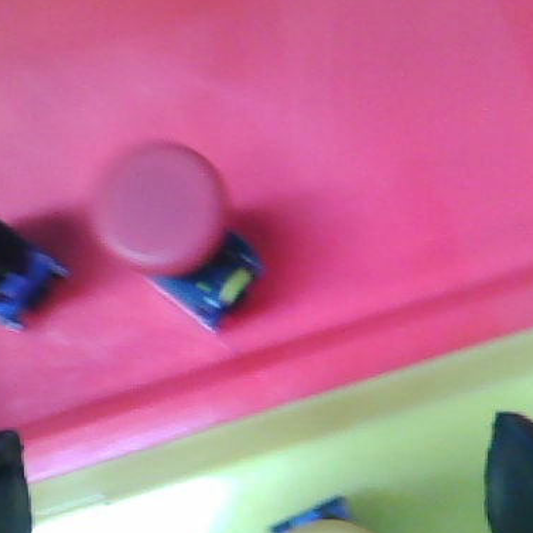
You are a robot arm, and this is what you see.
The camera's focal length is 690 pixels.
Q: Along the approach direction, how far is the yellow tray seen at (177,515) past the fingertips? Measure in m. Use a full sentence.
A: Moving straight along its axis, the tool tip reaches the level of the yellow tray seen at (177,515) after 0.103 meters.
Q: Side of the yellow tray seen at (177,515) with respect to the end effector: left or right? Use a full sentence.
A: To grasp the yellow tray seen at (177,515), the jaws have to slide left.
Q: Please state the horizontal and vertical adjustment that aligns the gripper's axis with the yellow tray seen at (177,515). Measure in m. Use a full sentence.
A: The sideways and vertical offset from the gripper's axis to the yellow tray seen at (177,515) is 0.029 meters left and 0.090 meters down.
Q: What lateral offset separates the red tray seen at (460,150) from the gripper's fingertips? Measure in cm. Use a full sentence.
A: The lateral move that lines the hand up with the red tray seen at (460,150) is 7.6 centimeters right.
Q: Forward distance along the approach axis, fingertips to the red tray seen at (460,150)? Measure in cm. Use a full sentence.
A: Looking down the gripper's axis, the fingertips are behind the red tray seen at (460,150) by 17.0 centimeters.
